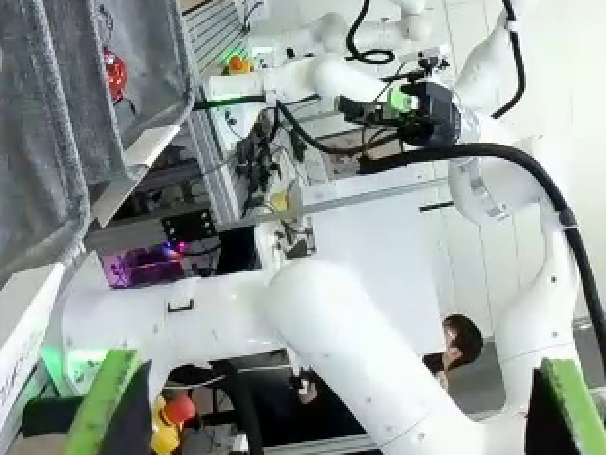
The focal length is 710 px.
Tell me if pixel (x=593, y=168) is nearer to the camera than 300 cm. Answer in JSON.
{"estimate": false}
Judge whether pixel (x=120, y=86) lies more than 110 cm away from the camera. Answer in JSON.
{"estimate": false}
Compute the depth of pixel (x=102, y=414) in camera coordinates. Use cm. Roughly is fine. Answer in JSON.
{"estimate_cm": 12}
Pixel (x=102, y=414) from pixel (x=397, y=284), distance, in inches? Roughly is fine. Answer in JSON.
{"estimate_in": 76}
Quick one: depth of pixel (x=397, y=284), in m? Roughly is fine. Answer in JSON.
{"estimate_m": 2.02}
